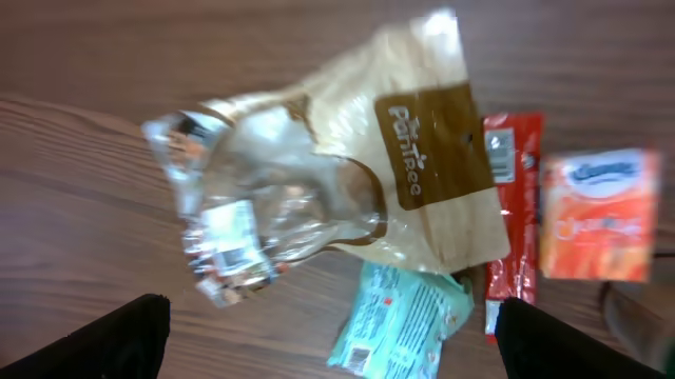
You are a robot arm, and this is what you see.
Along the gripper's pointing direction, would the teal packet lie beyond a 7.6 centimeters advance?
Yes.
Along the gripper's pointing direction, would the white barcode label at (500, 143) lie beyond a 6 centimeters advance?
Yes.
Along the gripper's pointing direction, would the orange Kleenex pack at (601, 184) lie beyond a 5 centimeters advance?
Yes.
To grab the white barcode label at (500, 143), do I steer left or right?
Right.
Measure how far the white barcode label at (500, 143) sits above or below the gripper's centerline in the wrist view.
Up: 1 centimeter.
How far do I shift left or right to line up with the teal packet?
Right: 5 centimeters.
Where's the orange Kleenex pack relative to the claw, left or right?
Right.
